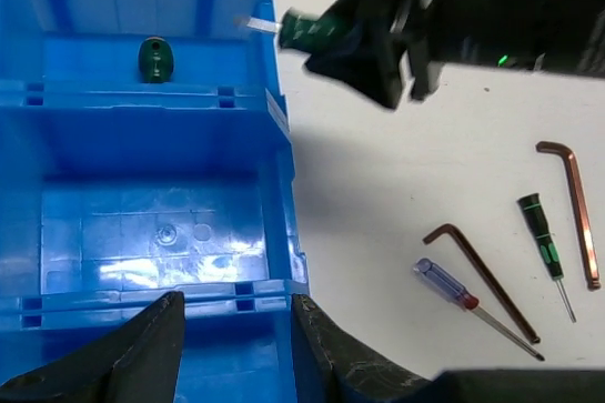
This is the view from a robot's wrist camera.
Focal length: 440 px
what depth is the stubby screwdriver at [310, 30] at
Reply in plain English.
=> The range from the camera to the stubby screwdriver at [310, 30] is 0.304 m.
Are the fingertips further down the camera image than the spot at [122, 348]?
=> No.
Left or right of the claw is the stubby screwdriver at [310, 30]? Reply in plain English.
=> Aligning the TCP with the stubby screwdriver at [310, 30] requires a shift to the right.
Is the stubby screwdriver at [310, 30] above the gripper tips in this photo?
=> Yes.
